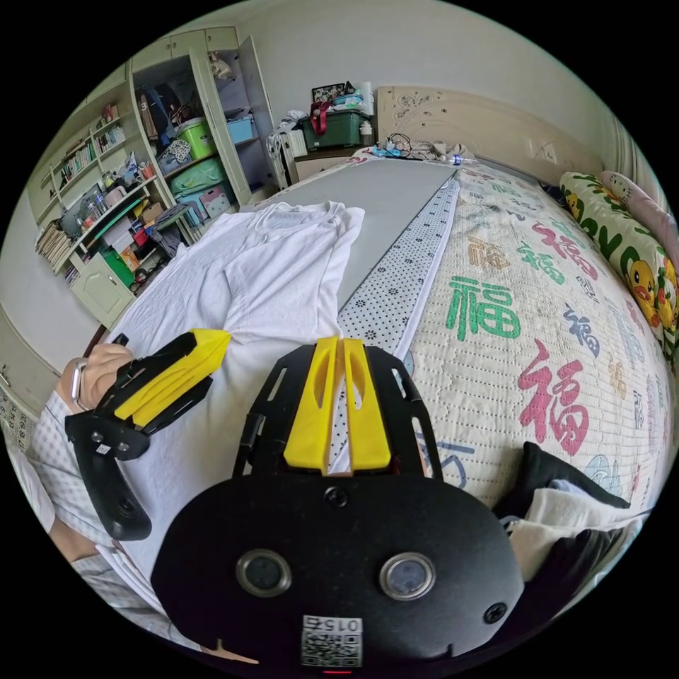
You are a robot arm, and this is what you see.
<question>Which one is more distant from the lens: pixel column 218, row 196 or pixel column 334, row 317?</question>
<answer>pixel column 218, row 196</answer>
<question>How distant is pixel column 266, row 287 from pixel column 431, row 264 in cm? Digits only.</question>
<answer>29.2</answer>
<question>Is distance camera to pixel column 266, row 287 smaller than 54 cm? (Y/N)</question>
<answer>Y</answer>
<question>Compute the depth of pixel column 482, row 455 in camera coordinates. (in cm) Digits only.</question>
<answer>15.8</answer>
<question>Straight-line distance, pixel column 334, row 317 to pixel column 469, row 449 in cm? Digits only.</question>
<answer>22.8</answer>
<question>distance from camera to pixel column 181, row 317 in cm? Digits only.</question>
<answer>32.9</answer>
<question>Estimate how far from the lens pixel column 469, row 449 is. (in cm) Digits only.</question>
<answer>16.5</answer>
<question>I'd like the distance from the camera to pixel column 431, row 264. (in cm) Digits only.</question>
<answer>31.5</answer>
